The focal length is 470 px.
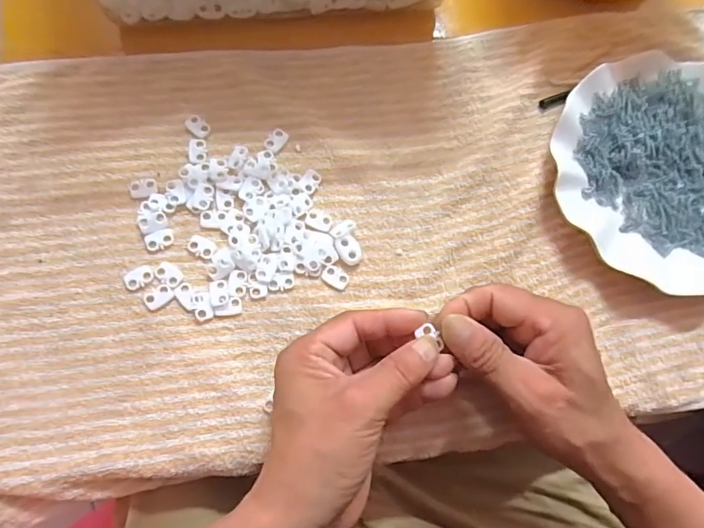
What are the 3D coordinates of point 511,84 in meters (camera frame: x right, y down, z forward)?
(0.124, -0.140, 0.376)

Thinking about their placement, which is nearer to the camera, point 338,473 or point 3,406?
point 338,473

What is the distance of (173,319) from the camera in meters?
0.31

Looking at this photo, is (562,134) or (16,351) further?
(562,134)

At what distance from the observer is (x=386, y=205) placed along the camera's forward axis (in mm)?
345

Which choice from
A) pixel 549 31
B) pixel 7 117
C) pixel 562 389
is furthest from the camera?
pixel 549 31

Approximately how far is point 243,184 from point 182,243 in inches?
2.32

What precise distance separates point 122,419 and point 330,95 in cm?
26.9

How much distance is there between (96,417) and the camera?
0.29 metres

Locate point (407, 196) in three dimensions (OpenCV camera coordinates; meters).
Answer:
(0.040, -0.049, 0.348)

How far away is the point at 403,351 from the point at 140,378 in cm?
16.9

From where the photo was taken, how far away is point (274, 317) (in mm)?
315

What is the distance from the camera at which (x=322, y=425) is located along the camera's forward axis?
23.1cm

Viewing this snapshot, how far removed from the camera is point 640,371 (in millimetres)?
330

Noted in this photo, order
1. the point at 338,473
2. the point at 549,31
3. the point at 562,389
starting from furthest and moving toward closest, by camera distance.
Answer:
the point at 549,31
the point at 562,389
the point at 338,473

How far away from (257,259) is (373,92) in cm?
15.9

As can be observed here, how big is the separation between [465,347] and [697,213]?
0.23 m

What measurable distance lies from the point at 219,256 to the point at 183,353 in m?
0.07

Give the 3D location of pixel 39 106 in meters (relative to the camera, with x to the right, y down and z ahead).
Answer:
(-0.222, -0.112, 0.331)

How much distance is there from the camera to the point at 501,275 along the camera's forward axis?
0.34 metres

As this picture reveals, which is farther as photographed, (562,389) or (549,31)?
(549,31)

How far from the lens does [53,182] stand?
1.053 feet

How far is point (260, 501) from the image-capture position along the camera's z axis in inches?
8.88
